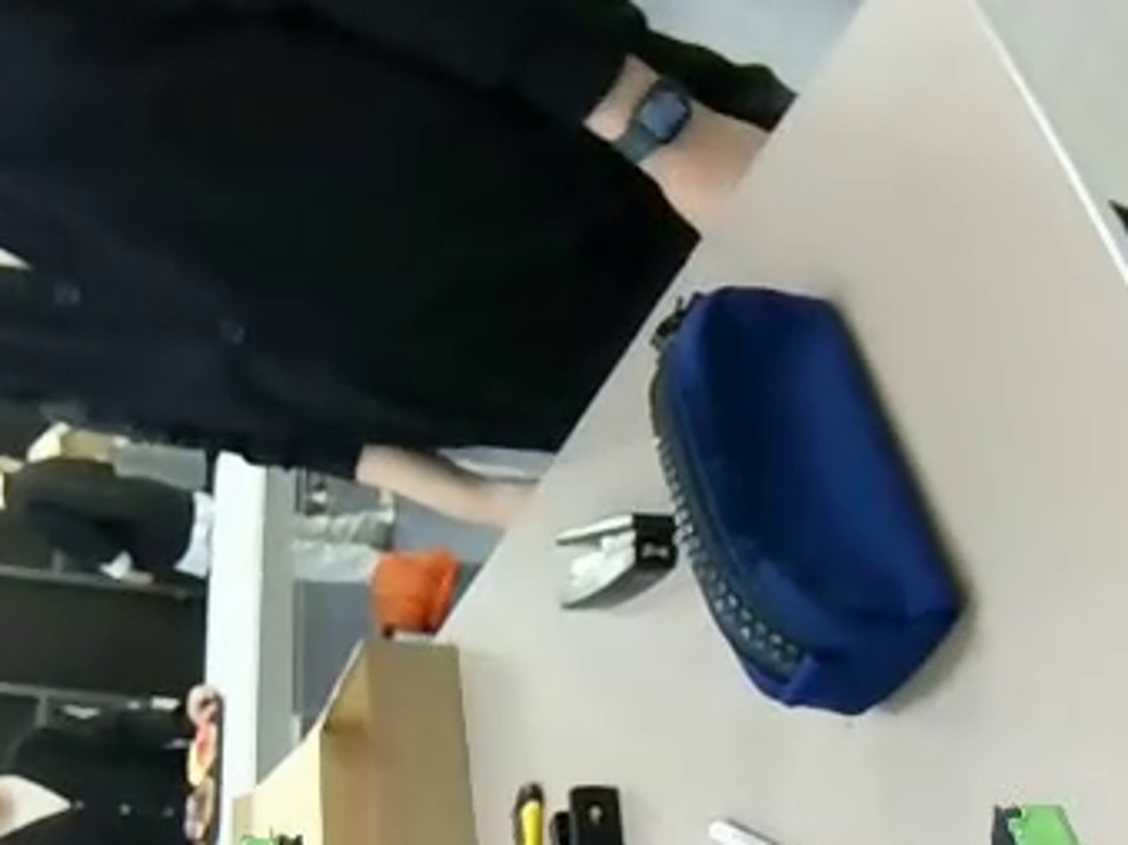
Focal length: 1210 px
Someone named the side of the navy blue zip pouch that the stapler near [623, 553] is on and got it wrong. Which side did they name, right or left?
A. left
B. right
B.
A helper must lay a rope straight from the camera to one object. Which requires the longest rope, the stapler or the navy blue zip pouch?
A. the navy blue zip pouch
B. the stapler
B.
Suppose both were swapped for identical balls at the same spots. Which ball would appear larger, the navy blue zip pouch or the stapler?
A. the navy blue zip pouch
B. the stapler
A.
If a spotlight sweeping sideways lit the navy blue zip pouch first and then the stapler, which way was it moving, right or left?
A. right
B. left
B.
